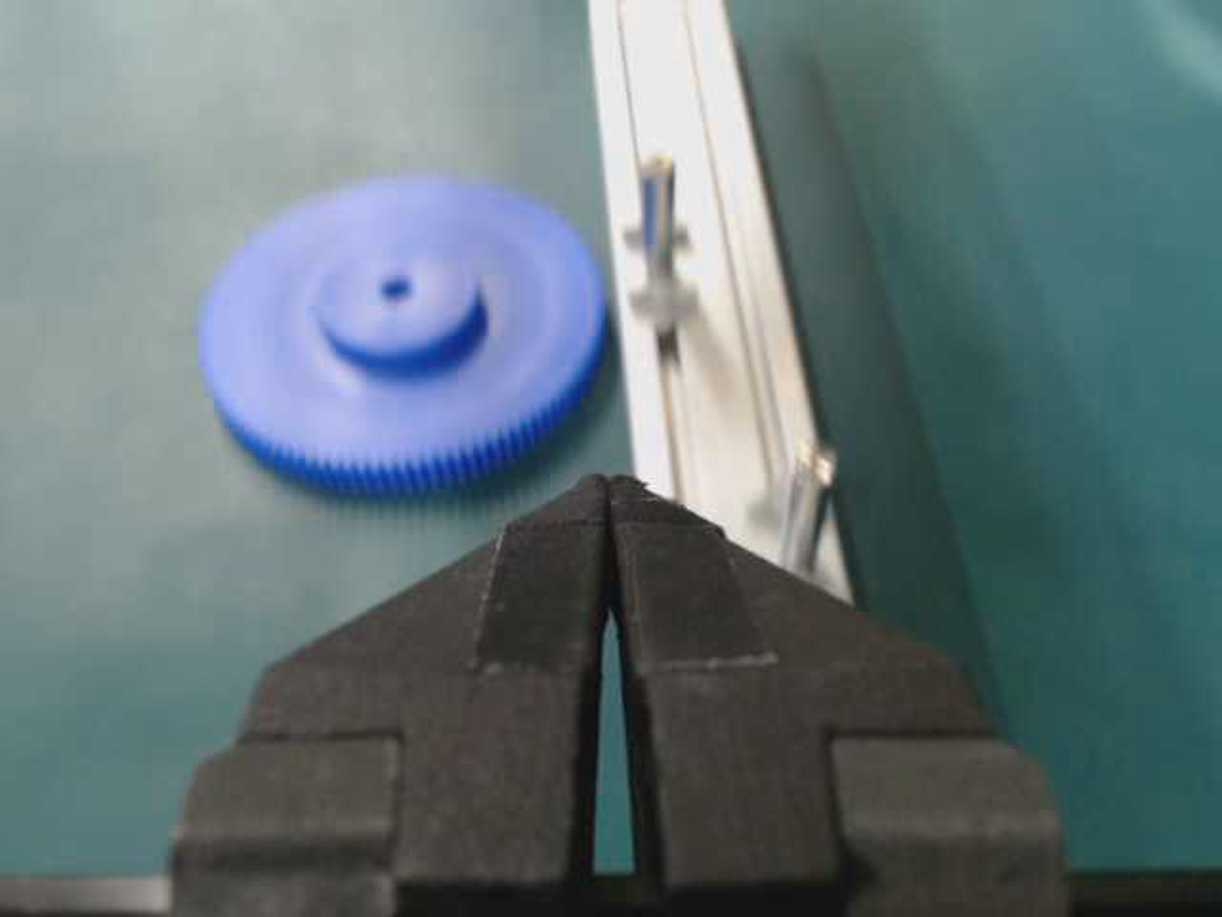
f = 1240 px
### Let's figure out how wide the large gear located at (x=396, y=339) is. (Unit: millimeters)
I'd estimate 142 millimeters.

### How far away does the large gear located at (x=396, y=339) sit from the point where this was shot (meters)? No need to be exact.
0.42 meters.

